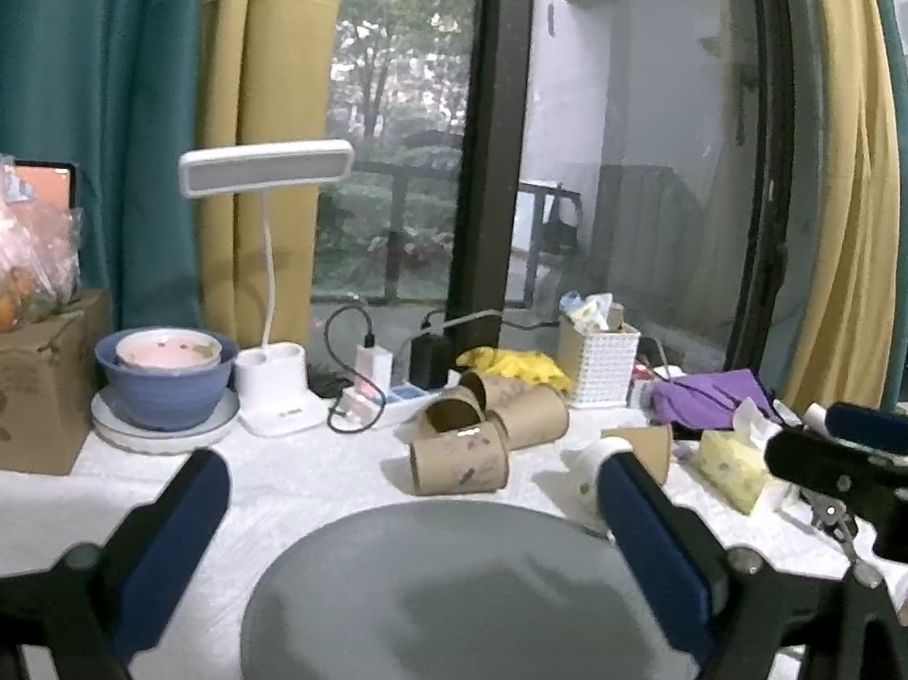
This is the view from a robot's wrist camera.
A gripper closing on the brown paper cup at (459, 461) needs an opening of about 6 cm.
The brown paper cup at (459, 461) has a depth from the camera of 43 cm.
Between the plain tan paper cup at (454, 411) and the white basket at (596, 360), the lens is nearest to the plain tan paper cup.
